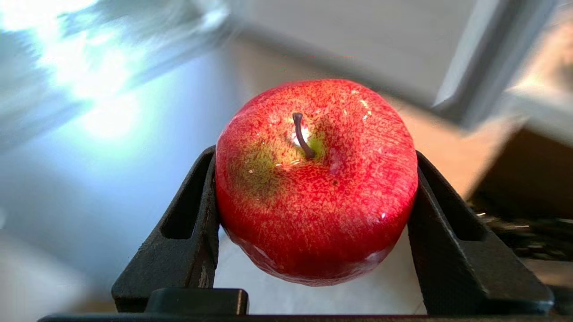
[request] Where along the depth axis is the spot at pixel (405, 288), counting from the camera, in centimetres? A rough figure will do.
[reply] The estimated depth of the spot at pixel (405, 288) from the camera is 100 centimetres.
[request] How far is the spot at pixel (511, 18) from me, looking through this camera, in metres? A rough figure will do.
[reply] The estimated depth of the spot at pixel (511, 18) from the camera is 0.26 metres.
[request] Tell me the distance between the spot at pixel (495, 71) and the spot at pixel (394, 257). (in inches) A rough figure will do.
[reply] The spot at pixel (394, 257) lies at a distance from the spot at pixel (495, 71) of about 36 inches.
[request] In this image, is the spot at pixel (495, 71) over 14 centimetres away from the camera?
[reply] Yes
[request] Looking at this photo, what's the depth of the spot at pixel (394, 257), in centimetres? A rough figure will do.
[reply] In this image, the depth of the spot at pixel (394, 257) is roughly 106 centimetres.
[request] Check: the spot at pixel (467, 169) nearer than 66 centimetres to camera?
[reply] No
